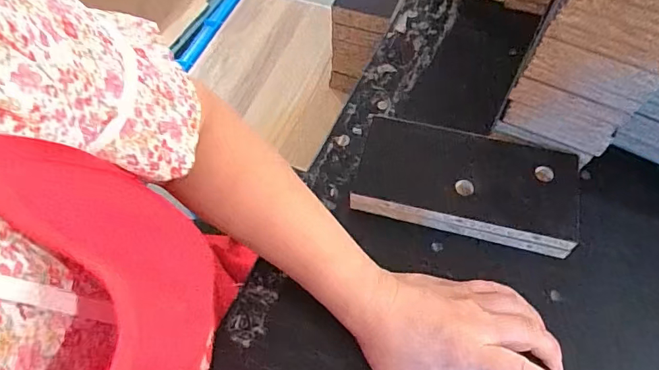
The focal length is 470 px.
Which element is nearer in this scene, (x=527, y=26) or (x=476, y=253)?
(x=476, y=253)

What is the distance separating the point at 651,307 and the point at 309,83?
0.619 metres

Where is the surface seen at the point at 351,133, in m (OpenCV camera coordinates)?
(0.023, -0.053, 0.483)

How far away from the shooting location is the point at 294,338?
38.7 cm

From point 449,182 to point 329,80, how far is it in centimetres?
46.4

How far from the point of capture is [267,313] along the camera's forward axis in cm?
39.7

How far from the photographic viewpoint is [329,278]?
0.350 m

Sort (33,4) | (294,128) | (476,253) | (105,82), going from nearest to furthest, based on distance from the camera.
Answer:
(33,4)
(105,82)
(476,253)
(294,128)

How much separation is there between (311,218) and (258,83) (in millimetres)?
553

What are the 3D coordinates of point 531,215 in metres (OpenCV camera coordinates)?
(0.170, 0.026, 0.398)

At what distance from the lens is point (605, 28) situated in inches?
13.02

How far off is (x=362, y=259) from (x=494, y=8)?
38.3cm

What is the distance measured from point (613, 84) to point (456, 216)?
157 millimetres

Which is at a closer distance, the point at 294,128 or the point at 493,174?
the point at 493,174

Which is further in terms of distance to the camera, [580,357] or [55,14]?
[580,357]

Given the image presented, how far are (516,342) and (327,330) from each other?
14.5cm

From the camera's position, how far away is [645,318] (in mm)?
389

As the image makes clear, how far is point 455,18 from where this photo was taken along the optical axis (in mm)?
570

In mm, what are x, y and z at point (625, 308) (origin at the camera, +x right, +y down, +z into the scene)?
(246, 103, 393)

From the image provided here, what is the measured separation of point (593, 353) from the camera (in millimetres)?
377

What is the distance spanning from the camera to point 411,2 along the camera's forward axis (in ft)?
1.940

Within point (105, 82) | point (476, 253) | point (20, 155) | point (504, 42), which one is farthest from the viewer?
point (504, 42)

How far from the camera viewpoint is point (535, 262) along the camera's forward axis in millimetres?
410
